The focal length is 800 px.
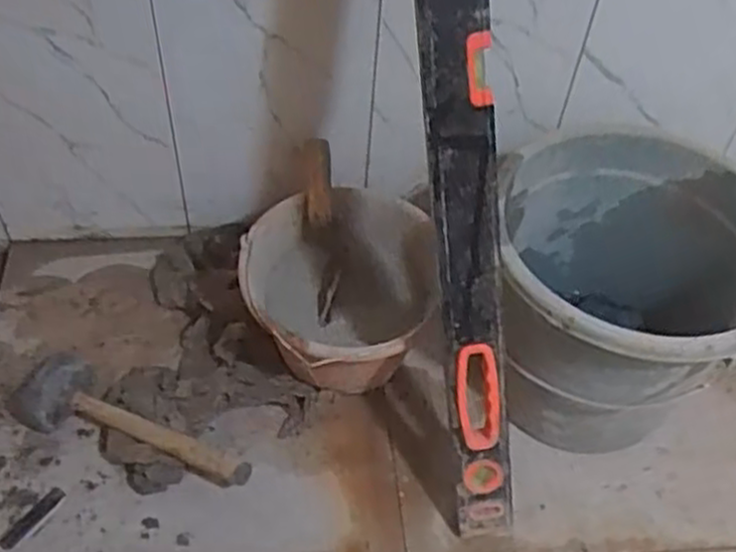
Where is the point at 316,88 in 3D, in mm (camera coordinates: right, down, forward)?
(-63, -227, 965)

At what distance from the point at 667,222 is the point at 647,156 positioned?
0.300ft

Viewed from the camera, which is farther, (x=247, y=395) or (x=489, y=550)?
(x=247, y=395)

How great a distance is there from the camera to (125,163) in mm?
1062

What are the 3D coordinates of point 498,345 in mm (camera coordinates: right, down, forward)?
(126, 67, 776)

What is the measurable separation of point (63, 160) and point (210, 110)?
0.682ft

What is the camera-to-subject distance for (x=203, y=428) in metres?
0.949

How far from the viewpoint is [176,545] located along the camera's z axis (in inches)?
33.92

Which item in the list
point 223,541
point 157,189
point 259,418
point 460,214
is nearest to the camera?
point 460,214

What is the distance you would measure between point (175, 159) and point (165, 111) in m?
0.074

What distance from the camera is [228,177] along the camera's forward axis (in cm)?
108.3

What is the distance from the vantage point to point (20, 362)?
40.15 inches

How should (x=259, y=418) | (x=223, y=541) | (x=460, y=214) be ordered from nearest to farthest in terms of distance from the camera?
1. (x=460, y=214)
2. (x=223, y=541)
3. (x=259, y=418)

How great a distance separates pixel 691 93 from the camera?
3.345 ft

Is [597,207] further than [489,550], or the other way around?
[597,207]

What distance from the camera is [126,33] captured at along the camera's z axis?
91.4 centimetres

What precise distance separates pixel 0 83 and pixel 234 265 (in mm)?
368

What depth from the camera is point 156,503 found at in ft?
2.922

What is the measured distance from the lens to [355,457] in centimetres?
94.3

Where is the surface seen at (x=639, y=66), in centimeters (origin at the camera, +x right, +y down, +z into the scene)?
(32.9, -25.5, 98.1)

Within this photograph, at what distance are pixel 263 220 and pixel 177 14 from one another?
0.896ft

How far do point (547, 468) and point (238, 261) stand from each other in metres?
0.481

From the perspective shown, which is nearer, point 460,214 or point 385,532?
point 460,214
